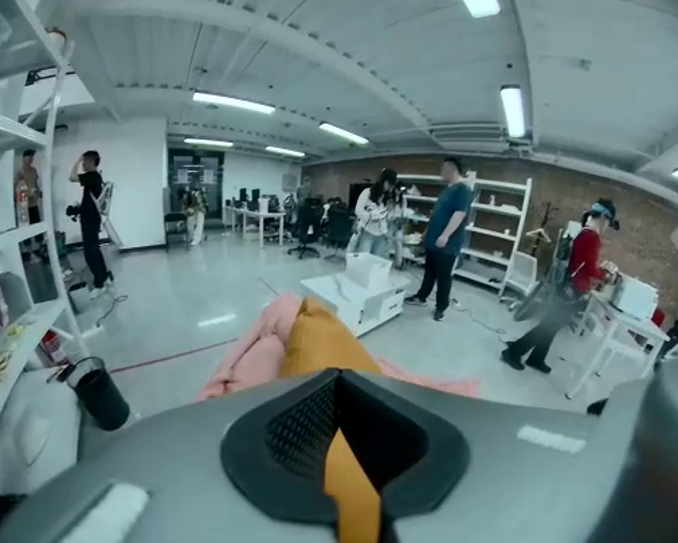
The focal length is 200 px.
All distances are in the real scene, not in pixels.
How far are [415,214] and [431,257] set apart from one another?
2.265m

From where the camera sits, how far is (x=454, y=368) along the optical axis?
1.410 m

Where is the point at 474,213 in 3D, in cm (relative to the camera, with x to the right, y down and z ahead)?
(268.4, -116.2, 350.9)

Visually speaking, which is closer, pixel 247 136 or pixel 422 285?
pixel 422 285

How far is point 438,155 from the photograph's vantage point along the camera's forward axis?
12.966ft

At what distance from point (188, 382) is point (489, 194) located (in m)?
4.990

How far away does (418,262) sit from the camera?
4.197 meters

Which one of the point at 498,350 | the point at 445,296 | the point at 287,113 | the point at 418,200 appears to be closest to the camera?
the point at 498,350

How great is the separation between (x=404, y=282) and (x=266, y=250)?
10.017 feet

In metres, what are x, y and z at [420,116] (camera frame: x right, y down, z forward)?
(1.453, -2.754, 2.941)

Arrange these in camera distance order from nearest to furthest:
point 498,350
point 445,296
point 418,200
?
point 498,350 → point 445,296 → point 418,200

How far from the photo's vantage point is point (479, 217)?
11.518 feet

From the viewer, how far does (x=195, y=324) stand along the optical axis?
158.6 centimetres

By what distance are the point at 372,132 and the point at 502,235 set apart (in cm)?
352.1

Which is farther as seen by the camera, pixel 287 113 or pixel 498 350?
pixel 287 113

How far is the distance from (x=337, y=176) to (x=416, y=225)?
3.312 meters

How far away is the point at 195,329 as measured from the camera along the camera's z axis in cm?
152.4

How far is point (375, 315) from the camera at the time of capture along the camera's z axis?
5.834 feet

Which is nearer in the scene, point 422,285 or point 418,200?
point 422,285

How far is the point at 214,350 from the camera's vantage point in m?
1.354

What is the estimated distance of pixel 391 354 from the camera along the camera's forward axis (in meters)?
1.560

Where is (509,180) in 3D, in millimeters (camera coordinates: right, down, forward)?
(3256, -1739, 3014)

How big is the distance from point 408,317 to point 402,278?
0.455 m
